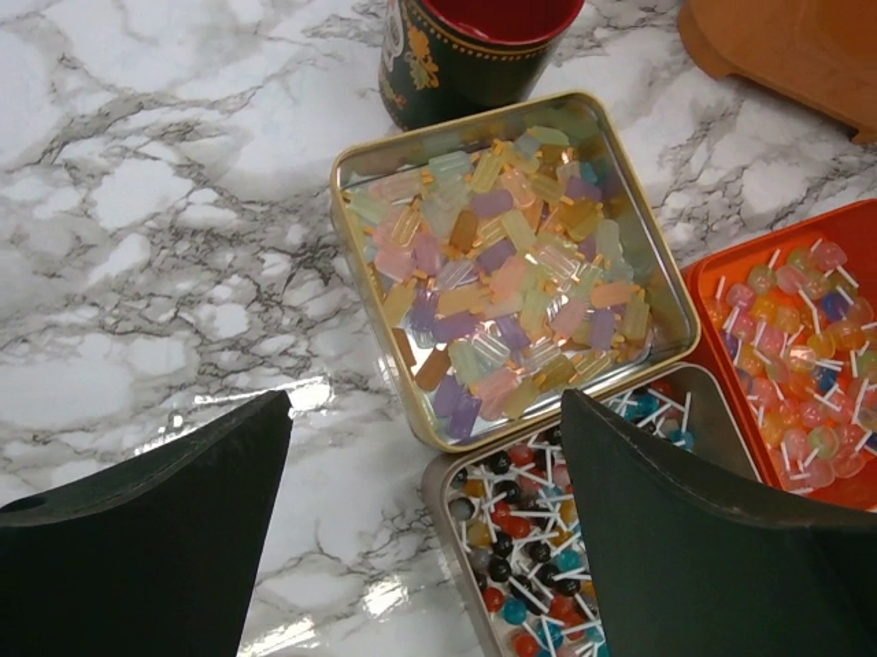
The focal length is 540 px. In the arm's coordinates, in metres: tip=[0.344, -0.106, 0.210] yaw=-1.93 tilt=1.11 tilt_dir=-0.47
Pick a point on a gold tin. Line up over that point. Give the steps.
Gold tin: at (573, 112)
Where the gripper would land: (370, 433)
Gap right in the image ≈ 0.126 m
Gap up in the image ≈ 0.209 m
Image right, in the arm's axes = (cos(yaw), sin(yaw)) = (cos(-1.93), sin(-1.93)) = (-0.352, -0.936)
Image up, in the arm's axes = (-sin(yaw), cos(yaw)) = (0.936, -0.352)
Move = gap right × image right + gap up × image up = 0.126 × (-0.352, -0.936) + 0.209 × (0.936, -0.352) = (0.151, -0.192) m
Target = tip + move = (0.344, -0.106) + (0.151, -0.192) = (0.495, -0.298) m
Length of the move = √(0.151² + (-0.192)²) = 0.244 m
Already lined up (within 0.02 m)? 0.244 ≥ 0.02, so no
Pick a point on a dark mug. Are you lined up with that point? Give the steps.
Dark mug: at (458, 58)
Where the gripper would land: (370, 433)
Gap right in the image ≈ 0.034 m
Gap up in the image ≈ 0.191 m
Image right, in the arm's axes = (cos(yaw), sin(yaw)) = (cos(-1.93), sin(-1.93)) = (-0.352, -0.936)
Image up, in the arm's axes = (-sin(yaw), cos(yaw)) = (0.936, -0.352)
Move = gap right × image right + gap up × image up = 0.034 × (-0.352, -0.936) + 0.191 × (0.936, -0.352) = (0.167, -0.099) m
Target = tip + move = (0.344, -0.106) + (0.167, -0.099) = (0.511, -0.205) m
Length of the move = √(0.167² + (-0.099)²) = 0.194 m
Lined up (within 0.02 m)? 0.194 ≥ 0.02, so no
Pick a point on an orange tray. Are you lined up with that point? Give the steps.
Orange tray: at (851, 225)
Where the gripper would land: (370, 433)
Gap right in the image ≈ 0.356 m
Gap up in the image ≈ 0.154 m
Image right, in the arm's axes = (cos(yaw), sin(yaw)) = (cos(-1.93), sin(-1.93)) = (-0.352, -0.936)
Image up, in the arm's axes = (-sin(yaw), cos(yaw)) = (0.936, -0.352)
Move = gap right × image right + gap up × image up = 0.356 × (-0.352, -0.936) + 0.154 × (0.936, -0.352) = (0.019, -0.387) m
Target = tip + move = (0.344, -0.106) + (0.019, -0.387) = (0.363, -0.493) m
Length of the move = √(0.019² + (-0.387)²) = 0.387 m
Lined up (within 0.02 m)? 0.387 ≥ 0.02, so no
